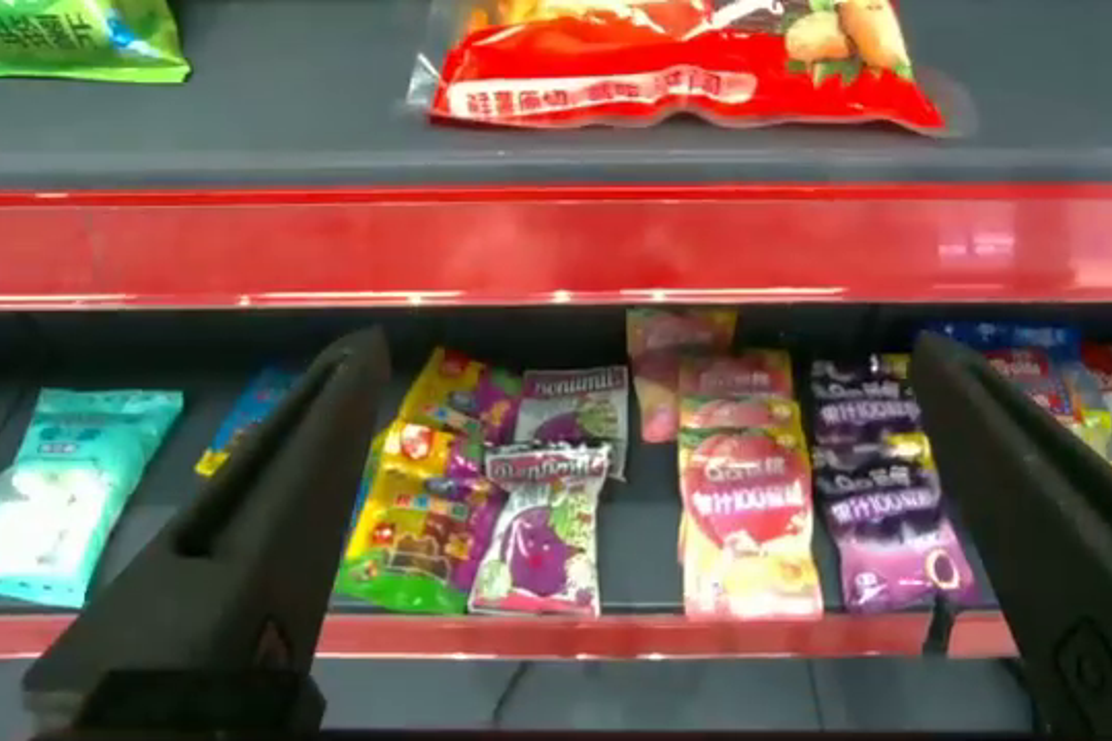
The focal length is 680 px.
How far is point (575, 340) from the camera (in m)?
0.69
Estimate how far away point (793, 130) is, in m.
0.24
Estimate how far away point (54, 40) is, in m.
0.31
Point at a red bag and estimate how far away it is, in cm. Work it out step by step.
Location: (573, 62)
Edges: (446, 59), (911, 66)
Size in pixels = sqrt((911 - 446)^2 + (66 - 59)^2) = 465 px
Real size: about 17.0 cm
Distance from the camera = focal length * real size / size in pixels = 680 * 17.0 / 465 = 24.9 cm
